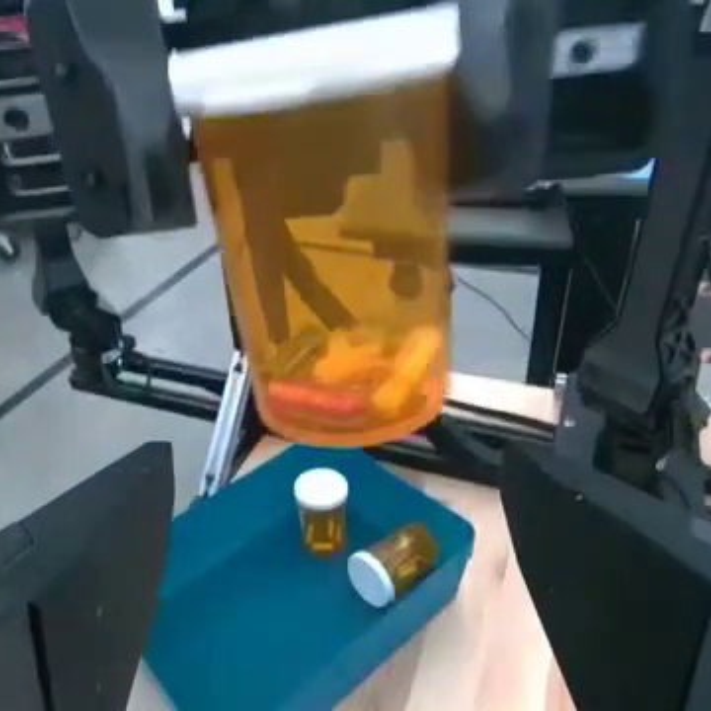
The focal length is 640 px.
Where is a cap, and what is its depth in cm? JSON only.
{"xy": [318, 484], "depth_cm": 55.9}
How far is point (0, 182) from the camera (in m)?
0.167
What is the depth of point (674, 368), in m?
0.483
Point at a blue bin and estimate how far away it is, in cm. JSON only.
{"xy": [271, 640], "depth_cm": 51.1}
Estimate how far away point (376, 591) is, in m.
0.511
